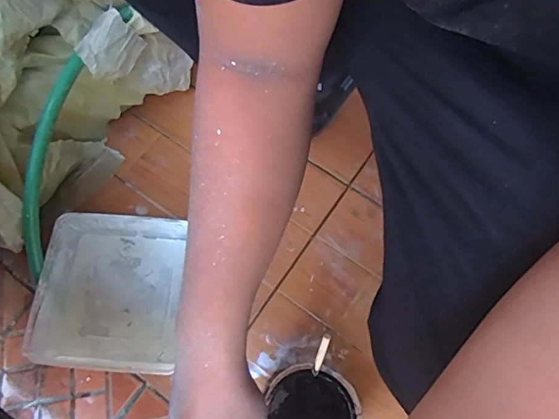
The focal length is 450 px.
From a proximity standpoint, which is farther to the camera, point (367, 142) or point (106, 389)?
point (367, 142)

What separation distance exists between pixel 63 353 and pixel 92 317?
2.20 inches

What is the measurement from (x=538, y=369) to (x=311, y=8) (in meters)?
0.240

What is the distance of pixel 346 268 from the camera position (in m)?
0.677

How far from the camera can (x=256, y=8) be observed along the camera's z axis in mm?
281

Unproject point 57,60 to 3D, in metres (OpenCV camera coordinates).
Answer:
(-0.297, -0.199, 0.592)

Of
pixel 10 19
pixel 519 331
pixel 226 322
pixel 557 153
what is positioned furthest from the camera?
pixel 10 19

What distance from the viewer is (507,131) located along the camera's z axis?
0.301 m

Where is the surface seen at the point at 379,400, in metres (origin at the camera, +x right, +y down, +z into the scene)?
(0.131, 0.253, 0.615)

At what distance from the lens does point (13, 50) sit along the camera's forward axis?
1.704 feet

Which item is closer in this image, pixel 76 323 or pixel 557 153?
pixel 557 153

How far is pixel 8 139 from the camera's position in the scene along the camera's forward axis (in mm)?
583

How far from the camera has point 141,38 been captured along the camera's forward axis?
613mm

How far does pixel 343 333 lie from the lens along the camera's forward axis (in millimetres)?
644

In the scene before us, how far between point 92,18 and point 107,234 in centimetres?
30.2

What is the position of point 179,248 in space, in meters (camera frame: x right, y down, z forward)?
(-0.149, 0.057, 0.670)

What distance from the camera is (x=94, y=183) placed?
0.699 meters

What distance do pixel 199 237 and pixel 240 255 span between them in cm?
3.5

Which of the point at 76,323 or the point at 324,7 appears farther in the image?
the point at 76,323

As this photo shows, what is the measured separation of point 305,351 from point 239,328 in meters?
0.322

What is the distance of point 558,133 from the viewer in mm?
294

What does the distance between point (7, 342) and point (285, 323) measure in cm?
38.6

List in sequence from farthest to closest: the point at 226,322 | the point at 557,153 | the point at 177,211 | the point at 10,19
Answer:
the point at 177,211 → the point at 10,19 → the point at 226,322 → the point at 557,153
